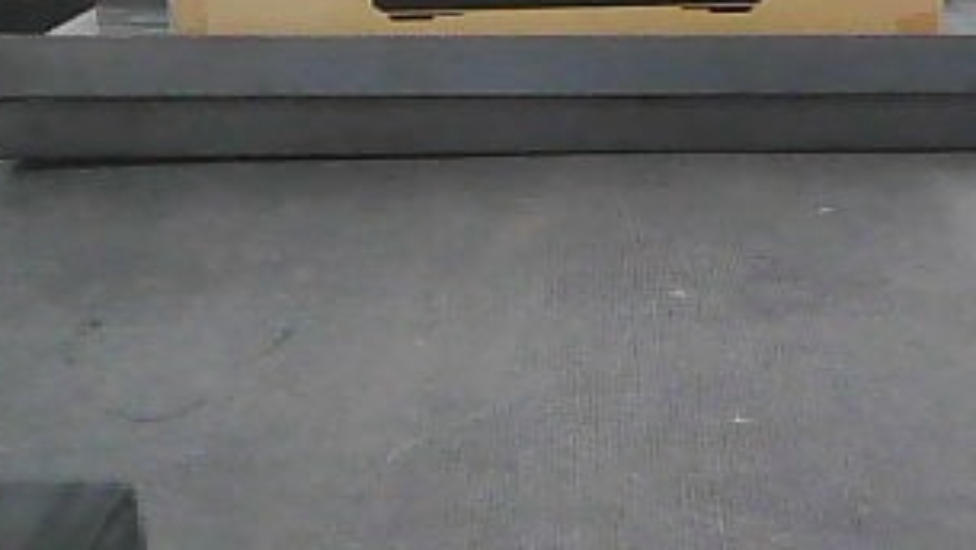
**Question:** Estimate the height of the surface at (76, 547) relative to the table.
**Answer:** 32.3 centimeters.

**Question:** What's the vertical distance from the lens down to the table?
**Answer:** 38.3 centimeters.

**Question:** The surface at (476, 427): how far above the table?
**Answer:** 0.0 centimeters.

